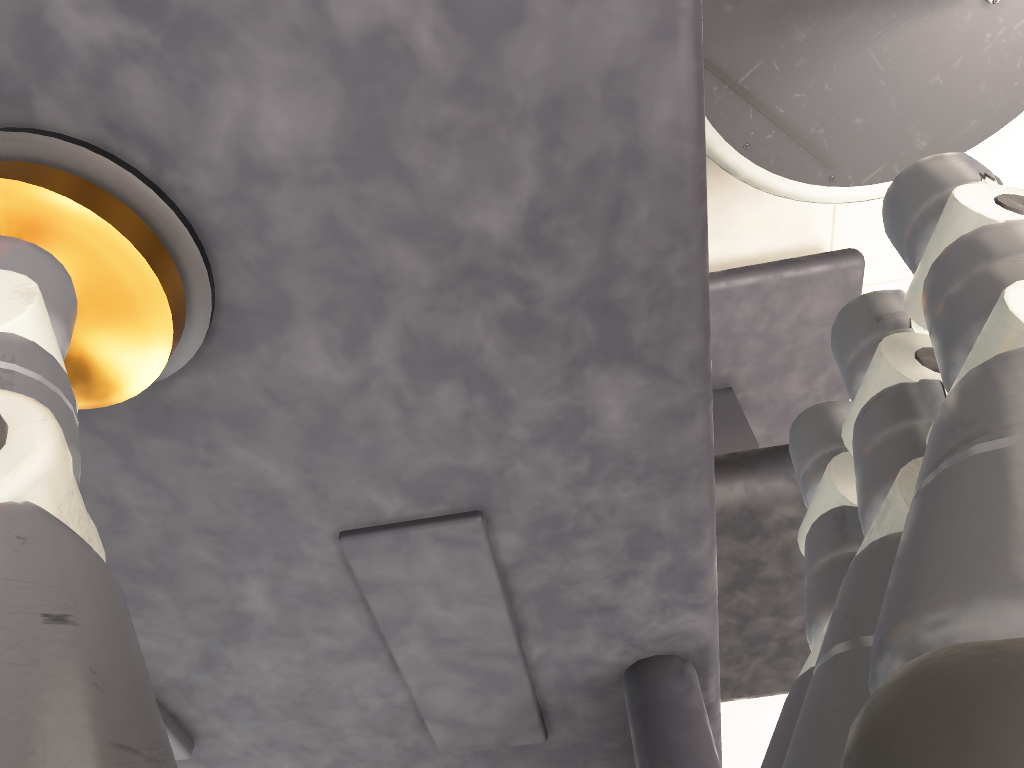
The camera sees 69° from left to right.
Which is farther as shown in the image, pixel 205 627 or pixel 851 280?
pixel 851 280

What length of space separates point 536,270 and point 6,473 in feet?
1.426

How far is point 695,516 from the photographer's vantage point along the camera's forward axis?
656 millimetres

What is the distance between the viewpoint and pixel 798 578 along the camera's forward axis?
1024 millimetres

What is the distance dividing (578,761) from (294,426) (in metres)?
0.591

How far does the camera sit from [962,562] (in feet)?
0.189

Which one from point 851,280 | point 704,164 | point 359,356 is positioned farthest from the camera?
point 851,280

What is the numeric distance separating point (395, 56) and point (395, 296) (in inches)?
6.18

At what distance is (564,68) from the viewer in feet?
1.414

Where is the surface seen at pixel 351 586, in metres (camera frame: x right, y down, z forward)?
(-0.151, 0.190, 0.696)

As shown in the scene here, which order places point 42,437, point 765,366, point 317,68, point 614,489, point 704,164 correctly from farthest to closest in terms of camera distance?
point 765,366 > point 614,489 > point 704,164 > point 317,68 > point 42,437

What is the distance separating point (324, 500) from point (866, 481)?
0.559 m

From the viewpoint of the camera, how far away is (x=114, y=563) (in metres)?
0.667

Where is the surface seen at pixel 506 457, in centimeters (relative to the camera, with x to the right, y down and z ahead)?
(-0.5, 6.0, 60.8)

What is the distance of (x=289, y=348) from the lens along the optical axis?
538 millimetres

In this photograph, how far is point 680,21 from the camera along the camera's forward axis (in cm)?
41.9

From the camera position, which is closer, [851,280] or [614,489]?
[614,489]

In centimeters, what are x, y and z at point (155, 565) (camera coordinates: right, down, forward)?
(-32.2, 16.4, 67.0)

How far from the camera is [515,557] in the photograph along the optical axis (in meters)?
0.680

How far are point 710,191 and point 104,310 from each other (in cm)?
106.3

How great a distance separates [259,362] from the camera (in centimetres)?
54.4

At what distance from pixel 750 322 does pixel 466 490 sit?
2.846 ft
